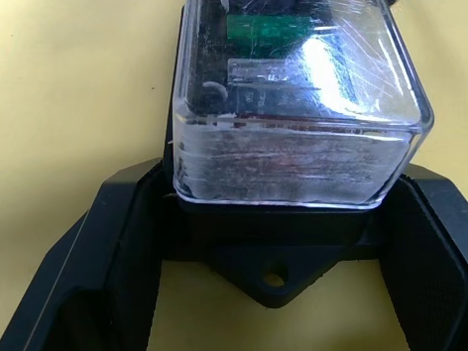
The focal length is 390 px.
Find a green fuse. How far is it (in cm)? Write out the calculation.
Position in the image: (249, 30)
Edges: (227, 31), (312, 31)
Apparent span = 312 - 227 = 85 px
Actual span ≈ 1.7 cm
Depth = focal length * actual span / apparent span = 390 * 1.7 / 85 = 7.8 cm
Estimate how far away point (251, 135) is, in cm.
6.2
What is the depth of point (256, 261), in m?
0.08
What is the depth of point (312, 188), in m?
0.07
